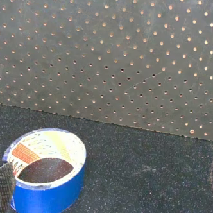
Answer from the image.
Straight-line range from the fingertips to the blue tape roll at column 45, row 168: 8.3 inches.
